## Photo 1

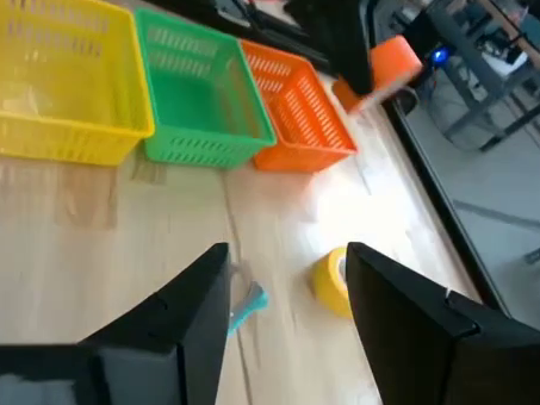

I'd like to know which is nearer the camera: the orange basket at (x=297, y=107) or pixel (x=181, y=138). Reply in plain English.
Of the orange basket at (x=297, y=107) and pixel (x=181, y=138), the lower depth value goes to pixel (x=181, y=138).
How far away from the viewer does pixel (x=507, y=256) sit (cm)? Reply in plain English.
The depth at pixel (x=507, y=256) is 253.8cm.
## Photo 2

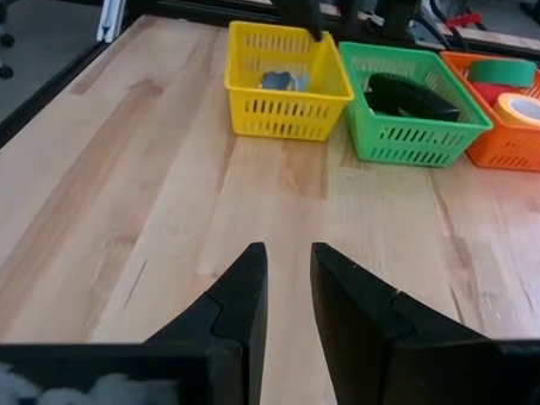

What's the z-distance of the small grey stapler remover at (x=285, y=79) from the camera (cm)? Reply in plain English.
From the lens, the small grey stapler remover at (x=285, y=79) is about 37.0cm away.
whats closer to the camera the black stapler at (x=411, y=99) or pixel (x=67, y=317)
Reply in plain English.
Between the black stapler at (x=411, y=99) and pixel (x=67, y=317), the lens is nearest to pixel (x=67, y=317).
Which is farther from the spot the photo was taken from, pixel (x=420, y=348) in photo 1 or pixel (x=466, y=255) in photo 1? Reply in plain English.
In terms of distance to the camera, between pixel (x=420, y=348) in photo 1 and pixel (x=466, y=255) in photo 1 the larger belongs to pixel (x=466, y=255) in photo 1.
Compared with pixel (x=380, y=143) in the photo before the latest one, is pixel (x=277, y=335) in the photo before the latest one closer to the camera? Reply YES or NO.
YES
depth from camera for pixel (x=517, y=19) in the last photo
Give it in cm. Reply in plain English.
The range from the camera to pixel (x=517, y=19) in the last photo is 352.8cm.
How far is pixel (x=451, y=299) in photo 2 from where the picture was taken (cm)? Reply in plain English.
Looking through the camera, pixel (x=451, y=299) in photo 2 is about 26.3cm away.
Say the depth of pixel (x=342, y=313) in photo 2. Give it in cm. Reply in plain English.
The depth at pixel (x=342, y=313) in photo 2 is 8.1cm.
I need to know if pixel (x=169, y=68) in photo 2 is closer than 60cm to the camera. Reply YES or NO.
YES
